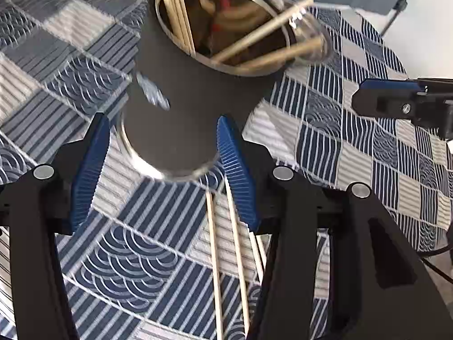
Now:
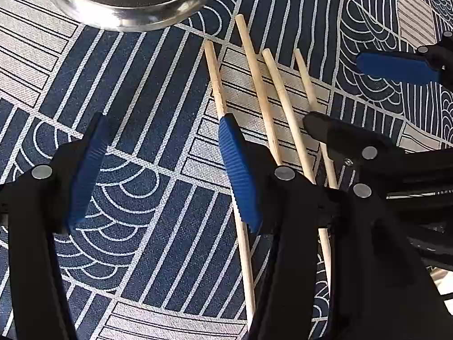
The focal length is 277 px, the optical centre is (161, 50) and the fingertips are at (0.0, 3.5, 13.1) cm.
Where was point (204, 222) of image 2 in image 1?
[201, 284]
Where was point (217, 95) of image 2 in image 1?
[211, 221]
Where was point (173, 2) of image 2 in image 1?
[193, 169]
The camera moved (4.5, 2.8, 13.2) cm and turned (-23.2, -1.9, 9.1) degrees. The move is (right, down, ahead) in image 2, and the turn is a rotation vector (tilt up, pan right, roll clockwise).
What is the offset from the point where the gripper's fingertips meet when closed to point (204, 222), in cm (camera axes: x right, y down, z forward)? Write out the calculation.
Same point in image 1: (201, 284)
Lens distortion: too large to triangulate
Estimated depth ~ 11.3 cm
Right of the camera ~ 2.1 cm
Down from the camera ~ 8.2 cm
Offset = (right, down, depth) - fingertips = (2.1, 8.2, 11.3) - (0.0, 3.5, 13.1) = (2.1, 4.7, -1.8) cm
Would closing now pinch that exact spot? no
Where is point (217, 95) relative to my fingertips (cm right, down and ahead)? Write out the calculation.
Same point in image 1: (211, 221)
Lens distortion: too large to triangulate
Estimated depth ~ 13.5 cm
Right of the camera = (x - centre x) * depth / focal length = (217 - 161) * 13.5 / 277 = 2.7 cm
Down from the camera = (y - centre y) * depth / focal length = (95 - 50) * 13.5 / 277 = 2.2 cm
Offset = (right, down, depth) - fingertips = (2.7, 2.2, 13.5) - (0.0, 3.5, 13.1) = (2.7, -1.3, 0.4) cm
Would closing now pinch that exact spot? maybe
